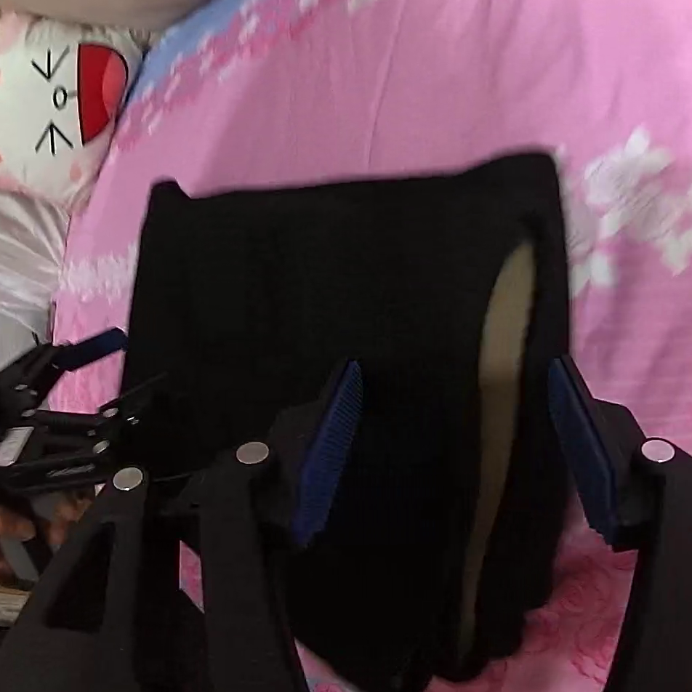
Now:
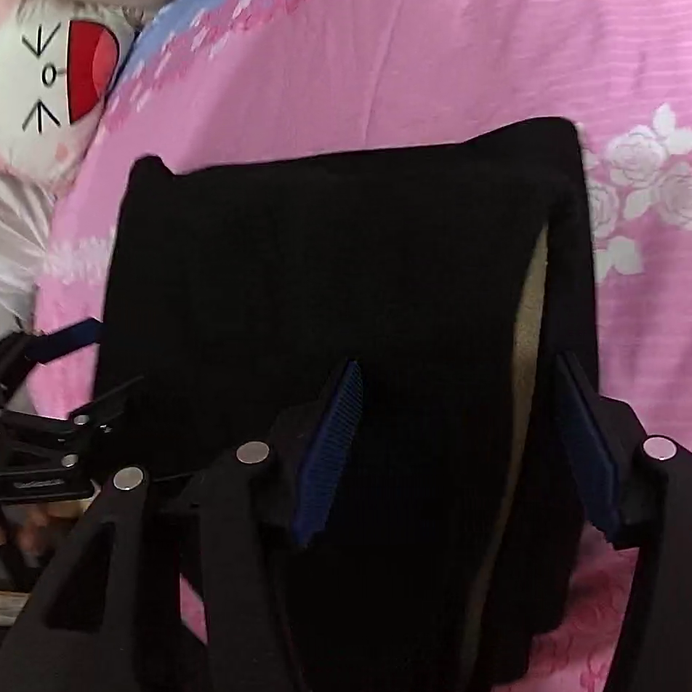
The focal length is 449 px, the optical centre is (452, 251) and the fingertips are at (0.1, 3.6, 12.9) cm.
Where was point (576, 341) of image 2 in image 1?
[556, 348]
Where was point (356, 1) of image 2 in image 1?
[356, 28]
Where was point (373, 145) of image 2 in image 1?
[375, 170]
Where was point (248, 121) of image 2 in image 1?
[257, 146]
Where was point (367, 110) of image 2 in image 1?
[369, 135]
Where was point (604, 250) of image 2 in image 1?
[581, 265]
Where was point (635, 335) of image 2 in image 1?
[609, 341]
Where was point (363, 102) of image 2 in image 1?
[365, 128]
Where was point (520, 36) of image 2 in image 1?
[508, 63]
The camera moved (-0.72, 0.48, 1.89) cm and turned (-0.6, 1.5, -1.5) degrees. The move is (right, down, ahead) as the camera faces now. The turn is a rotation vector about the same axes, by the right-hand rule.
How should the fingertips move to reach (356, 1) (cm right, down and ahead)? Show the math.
In image 1: (356, 28)
Lens distortion: too large to triangulate
Estimated depth ≈ 26.5 cm
Right of the camera ≈ -6.5 cm
Down from the camera ≈ -17.0 cm
From the fingertips = (right, down, depth) − fingertips = (-6.5, -17.0, 26.5) − (0.1, 3.6, 12.9) = (-6.6, -20.6, 13.6) cm
Between the fingers? no
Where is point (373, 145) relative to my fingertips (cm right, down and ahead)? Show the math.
In image 1: (375, 170)
Lens distortion: small
Without the rotation = (375, 170) rotated by (0.6, -1.5, 1.5) degrees = (365, 163)
Parallax in y = 163 − 145 = 18 px
Pixels from centre = 163 − 251 = -88 px
Depth = (focal length × move down − pixels from centre × move ahead) ÷ parallax = (449 × 0.48 − (-88) × 1.89) ÷ 18 = (215.52 − (-166.32)) ÷ 18 = 381.84 ÷ 18 = 21.2 cm
Right of the camera ≈ -3.9 cm
Down from the camera ≈ -5.2 cm
From the fingertips = (right, down, depth) − fingertips = (-3.9, -5.2, 21.2) − (0.1, 3.6, 12.9) = (-4.0, -8.8, 8.3) cm
Between the fingers? no
